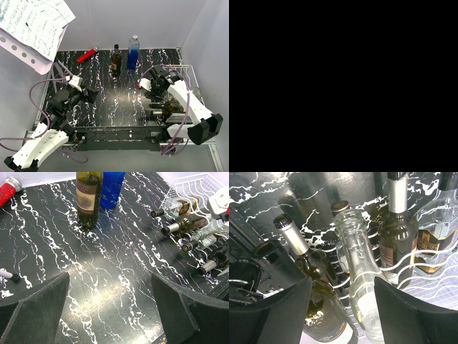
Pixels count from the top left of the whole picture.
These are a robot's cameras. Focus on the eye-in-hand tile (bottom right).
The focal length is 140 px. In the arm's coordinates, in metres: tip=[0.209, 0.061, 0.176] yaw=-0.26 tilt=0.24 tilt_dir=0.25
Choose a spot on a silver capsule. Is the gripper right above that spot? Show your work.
Silver capsule: at (398, 196)
Going straight down, the gripper lands at: (324, 212)
Offset right in the image ≈ 0.106 m
Offset up in the image ≈ 0.044 m
Image right, in the arm's axes = (cos(yaw), sin(yaw)) = (cos(-0.26), sin(-0.26)) = (0.966, -0.257)
Image up, in the arm's axes = (-sin(yaw), cos(yaw)) = (0.257, 0.966)
Move = offset right * image right + offset up * image up = 0.106 * (0.966, -0.257) + 0.044 * (0.257, 0.966) = (0.114, 0.015) m
Goal = tip + move = (0.209, 0.061) + (0.114, 0.015) = (0.323, 0.076) m
Length of the move = sqrt(0.114^2 + 0.015^2) = 0.115 m
Lined up (within 0.02 m)? 0.115 >= 0.02, so no
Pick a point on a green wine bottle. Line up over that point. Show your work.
Green wine bottle: at (306, 262)
Going straight down, the gripper lands at: (324, 212)
Offset right in the image ≈ -0.048 m
Offset up in the image ≈ -0.065 m
Image right, in the arm's axes = (cos(yaw), sin(yaw)) = (cos(-0.26), sin(-0.26)) = (0.966, -0.257)
Image up, in the arm's axes = (-sin(yaw), cos(yaw)) = (0.257, 0.966)
Move = offset right * image right + offset up * image up = -0.048 * (0.966, -0.257) + (-0.065) * (0.257, 0.966) = (-0.063, -0.050) m
Goal = tip + move = (0.209, 0.061) + (-0.063, -0.050) = (0.146, 0.011) m
Length of the move = sqrt((-0.063)^2 + (-0.050)^2) = 0.080 m
Lined up before moving (within 0.02 m)? 0.080 >= 0.02, so no
